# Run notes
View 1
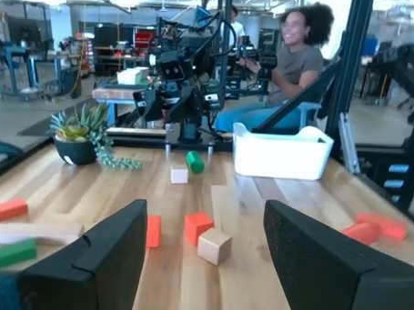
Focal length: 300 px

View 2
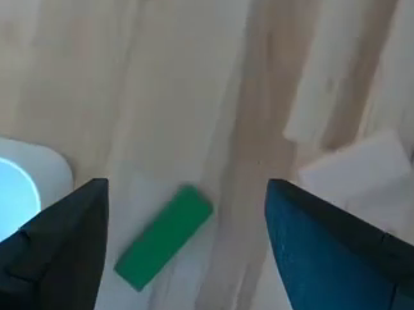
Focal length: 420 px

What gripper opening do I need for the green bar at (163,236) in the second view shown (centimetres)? 2.7
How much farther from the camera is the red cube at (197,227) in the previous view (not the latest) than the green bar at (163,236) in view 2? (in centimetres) 11.7
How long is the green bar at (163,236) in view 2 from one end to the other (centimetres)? 7.9
